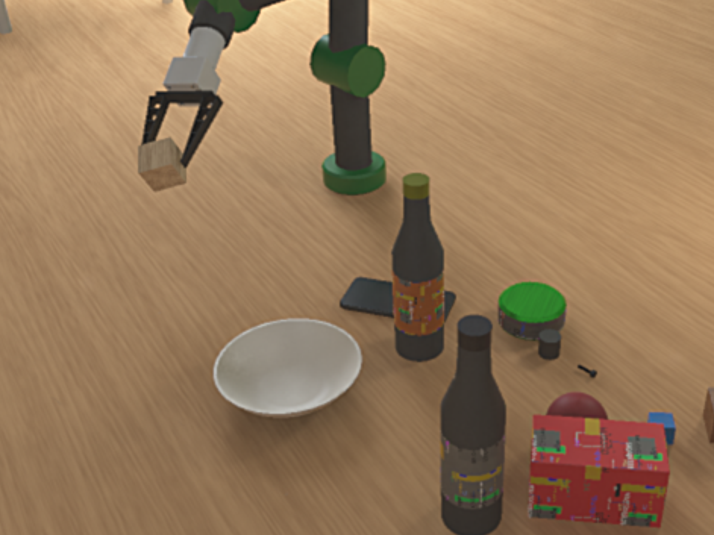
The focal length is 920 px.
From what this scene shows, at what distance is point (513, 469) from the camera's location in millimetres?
952

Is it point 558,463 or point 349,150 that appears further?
point 349,150

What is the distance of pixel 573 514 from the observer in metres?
0.89

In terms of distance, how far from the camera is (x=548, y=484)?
0.87m

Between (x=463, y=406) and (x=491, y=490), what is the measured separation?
10.3cm

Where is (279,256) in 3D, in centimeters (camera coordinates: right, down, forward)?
(-10.7, -1.5, 131.3)

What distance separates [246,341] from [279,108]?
73.9cm

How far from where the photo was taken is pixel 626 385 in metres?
1.04

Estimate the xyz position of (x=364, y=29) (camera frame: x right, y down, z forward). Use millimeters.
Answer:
(11, -345, 1334)

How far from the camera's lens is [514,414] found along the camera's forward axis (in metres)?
1.02

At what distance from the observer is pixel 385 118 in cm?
168.1

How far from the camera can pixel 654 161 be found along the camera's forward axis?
1.50 m

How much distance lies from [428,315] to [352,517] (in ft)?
0.84

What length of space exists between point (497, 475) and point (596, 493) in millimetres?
100

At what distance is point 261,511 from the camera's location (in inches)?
36.64
